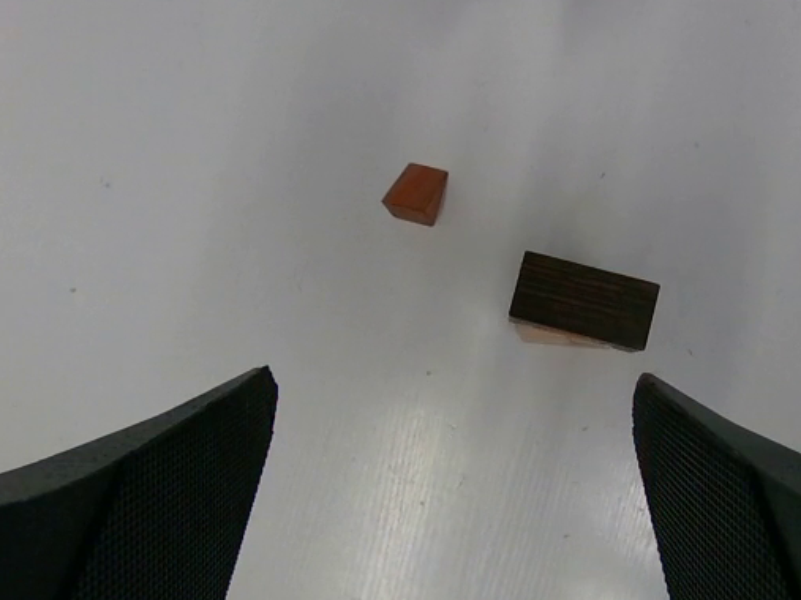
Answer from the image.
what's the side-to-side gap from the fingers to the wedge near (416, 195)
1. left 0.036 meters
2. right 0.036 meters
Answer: 1
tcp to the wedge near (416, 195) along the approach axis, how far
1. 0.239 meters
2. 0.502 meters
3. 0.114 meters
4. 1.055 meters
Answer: 1
